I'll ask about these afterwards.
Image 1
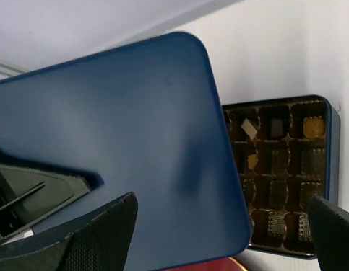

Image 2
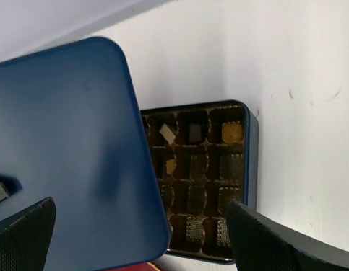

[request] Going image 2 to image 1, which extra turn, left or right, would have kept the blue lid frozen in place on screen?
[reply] right
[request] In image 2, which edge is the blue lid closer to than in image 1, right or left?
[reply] left
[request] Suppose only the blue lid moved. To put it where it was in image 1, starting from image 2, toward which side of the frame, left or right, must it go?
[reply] right
